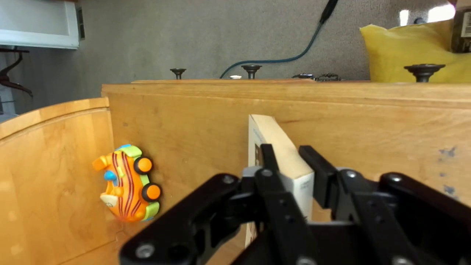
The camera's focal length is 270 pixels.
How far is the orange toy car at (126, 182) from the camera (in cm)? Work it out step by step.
Real size ≈ 11.2 cm
Opposite edges: (116, 150), (139, 221)
Apparent size = √((139 − 116)² + (221 − 150)²) = 75 px
Depth = focal length × real size / apparent size = 270 × 11.2 / 75 = 40.3 cm
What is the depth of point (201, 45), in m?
1.434
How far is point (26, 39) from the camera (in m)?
2.516
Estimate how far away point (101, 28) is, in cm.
230.1
